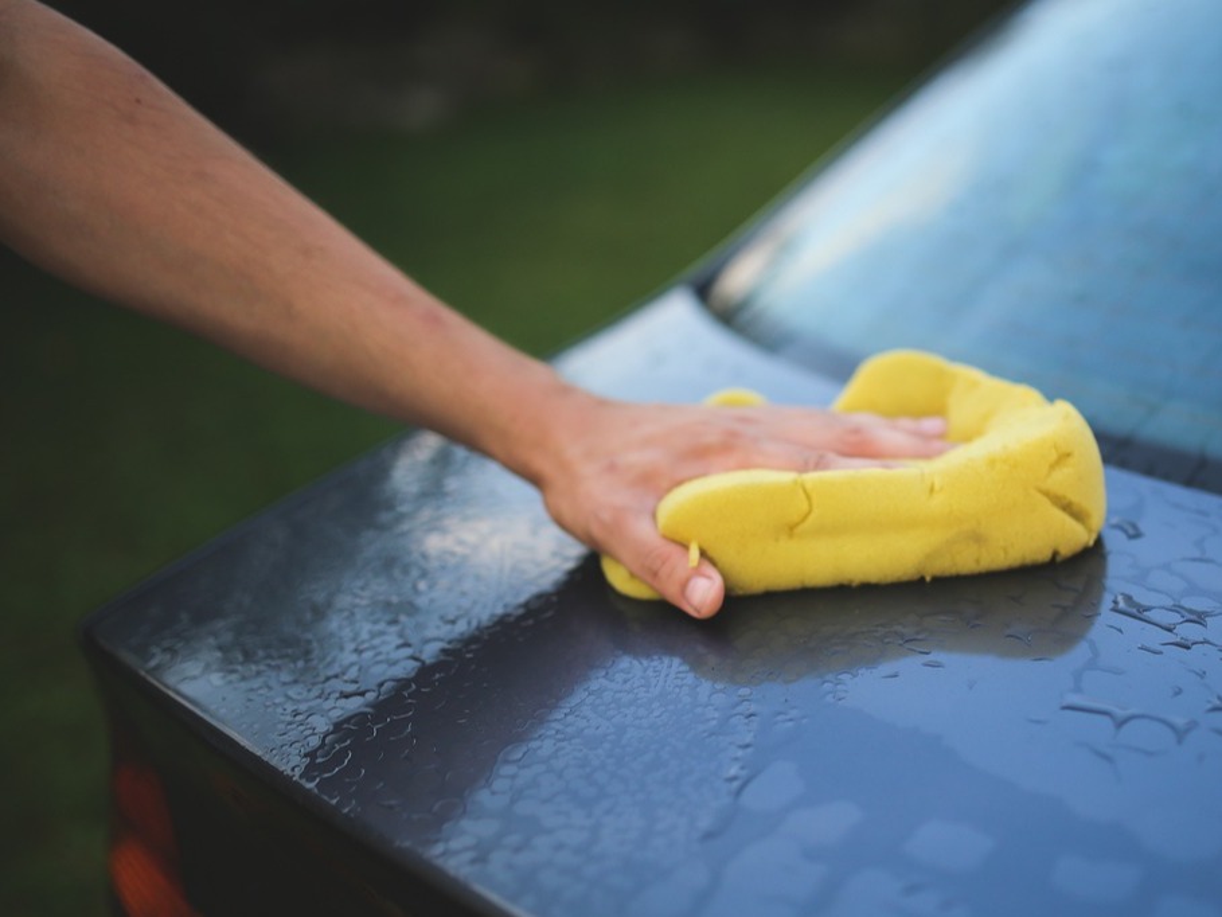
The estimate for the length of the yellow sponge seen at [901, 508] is 20.5 centimetres.
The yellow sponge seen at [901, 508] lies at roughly 63.2 centimetres from the camera.
